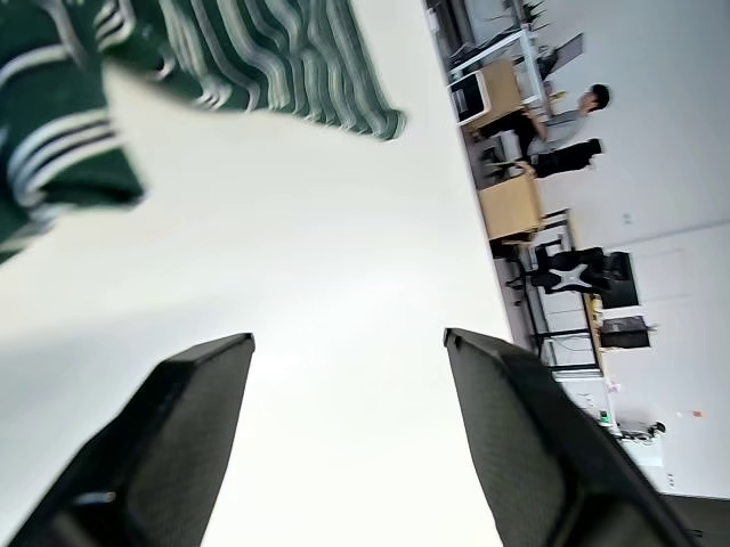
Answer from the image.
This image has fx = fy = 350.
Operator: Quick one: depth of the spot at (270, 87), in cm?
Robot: 19 cm
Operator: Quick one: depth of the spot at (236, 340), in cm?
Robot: 9 cm
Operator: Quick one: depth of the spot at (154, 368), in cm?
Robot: 7 cm
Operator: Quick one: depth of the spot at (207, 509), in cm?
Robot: 8 cm
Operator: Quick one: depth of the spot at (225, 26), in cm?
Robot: 17 cm
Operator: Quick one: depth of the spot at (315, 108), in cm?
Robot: 22 cm
